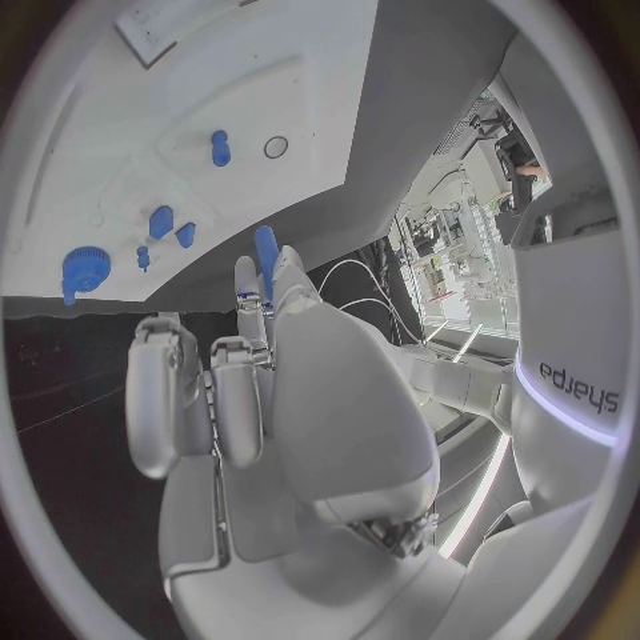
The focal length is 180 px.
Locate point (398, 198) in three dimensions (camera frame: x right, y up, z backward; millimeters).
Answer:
(195, 227, -358)

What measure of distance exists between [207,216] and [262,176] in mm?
74

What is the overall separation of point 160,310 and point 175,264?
0.18 meters

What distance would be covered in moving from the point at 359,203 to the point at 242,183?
9.62 inches

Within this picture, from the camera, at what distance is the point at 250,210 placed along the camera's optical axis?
208 mm

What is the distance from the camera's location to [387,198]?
0.34m

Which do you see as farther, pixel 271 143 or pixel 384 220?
pixel 384 220

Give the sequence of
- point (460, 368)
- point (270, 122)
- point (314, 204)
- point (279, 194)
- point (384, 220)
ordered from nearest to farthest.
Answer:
point (270, 122) < point (279, 194) < point (314, 204) < point (460, 368) < point (384, 220)

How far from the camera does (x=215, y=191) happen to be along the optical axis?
14.7 cm

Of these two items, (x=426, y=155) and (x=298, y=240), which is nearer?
(x=426, y=155)

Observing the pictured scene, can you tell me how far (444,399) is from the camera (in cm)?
34.3

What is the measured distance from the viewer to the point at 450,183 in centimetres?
205.4

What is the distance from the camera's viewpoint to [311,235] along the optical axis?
0.39 m

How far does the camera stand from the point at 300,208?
0.871ft

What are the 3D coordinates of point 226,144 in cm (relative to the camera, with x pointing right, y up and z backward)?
(-6.4, 10.2, -9.8)

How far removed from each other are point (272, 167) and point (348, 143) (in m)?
0.09

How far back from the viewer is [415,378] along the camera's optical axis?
373 mm
